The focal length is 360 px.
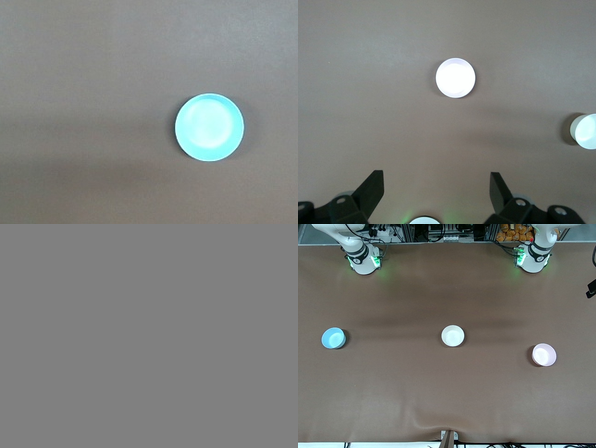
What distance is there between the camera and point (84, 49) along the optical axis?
665mm

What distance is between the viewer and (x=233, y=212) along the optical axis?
0.680 meters

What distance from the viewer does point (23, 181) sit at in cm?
71.1

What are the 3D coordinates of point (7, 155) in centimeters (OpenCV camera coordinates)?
(-27.0, 8.4, 70.7)

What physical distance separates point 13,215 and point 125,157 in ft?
0.825

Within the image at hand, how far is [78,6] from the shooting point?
2.149ft

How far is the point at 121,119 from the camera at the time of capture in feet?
2.218

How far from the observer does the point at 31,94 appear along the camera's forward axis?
2.251 feet

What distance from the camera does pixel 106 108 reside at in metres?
0.676

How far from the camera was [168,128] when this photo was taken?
0.670m

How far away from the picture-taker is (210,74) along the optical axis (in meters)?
0.649

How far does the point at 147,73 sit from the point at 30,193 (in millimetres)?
325

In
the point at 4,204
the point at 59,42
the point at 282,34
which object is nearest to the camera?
the point at 282,34

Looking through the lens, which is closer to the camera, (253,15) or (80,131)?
(253,15)

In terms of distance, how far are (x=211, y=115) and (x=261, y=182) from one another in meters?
0.164

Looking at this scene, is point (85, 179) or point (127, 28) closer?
point (127, 28)

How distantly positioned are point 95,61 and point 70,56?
0.047 metres

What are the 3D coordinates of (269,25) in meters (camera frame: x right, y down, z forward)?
(0.217, -0.156, 0.626)

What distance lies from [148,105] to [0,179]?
0.323m

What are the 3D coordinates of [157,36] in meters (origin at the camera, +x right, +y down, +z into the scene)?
(0.017, -0.137, 0.649)

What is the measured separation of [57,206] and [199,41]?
41.5cm

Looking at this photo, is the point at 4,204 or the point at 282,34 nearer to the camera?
the point at 282,34

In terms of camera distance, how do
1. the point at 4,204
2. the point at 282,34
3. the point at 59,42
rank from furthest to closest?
the point at 4,204
the point at 59,42
the point at 282,34
